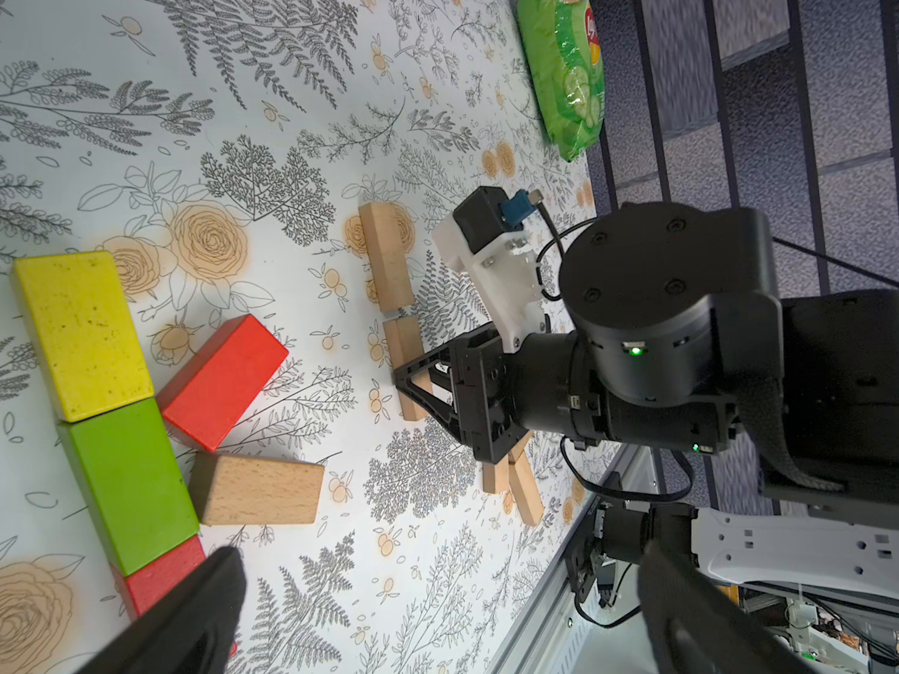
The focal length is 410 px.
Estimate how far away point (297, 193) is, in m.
0.266
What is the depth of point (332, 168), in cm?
28.8
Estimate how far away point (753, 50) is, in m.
0.591
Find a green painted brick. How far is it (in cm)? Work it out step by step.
Pixel: (117, 447)
Opposite edges: (106, 413), (157, 558)
Size in pixels = √((157 - 106)² + (558 - 413)²) = 154 px
Physical size ≈ 6.0 cm
Distance = focal length · physical size / size in pixels = 410 · 6.0 / 154 = 16.0 cm
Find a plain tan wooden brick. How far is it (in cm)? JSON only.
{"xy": [242, 490], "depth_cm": 19.6}
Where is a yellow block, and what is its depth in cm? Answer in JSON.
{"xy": [69, 291], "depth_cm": 15.5}
